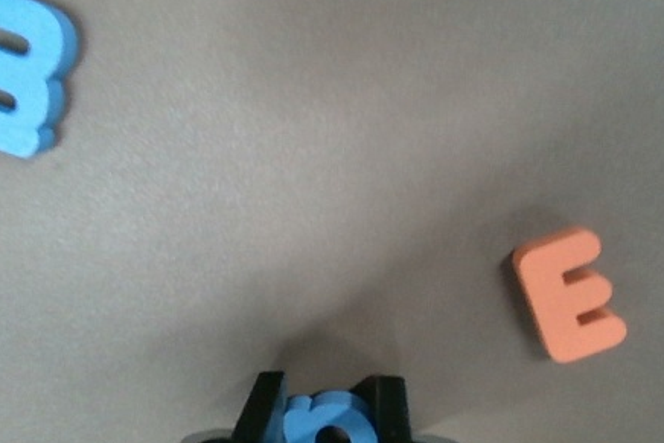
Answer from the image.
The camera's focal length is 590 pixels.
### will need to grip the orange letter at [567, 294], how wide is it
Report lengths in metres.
Close to 0.020 metres.

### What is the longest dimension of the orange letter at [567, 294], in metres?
Around 0.032 metres long.

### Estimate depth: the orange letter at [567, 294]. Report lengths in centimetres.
Somewhere near 14.6 centimetres.

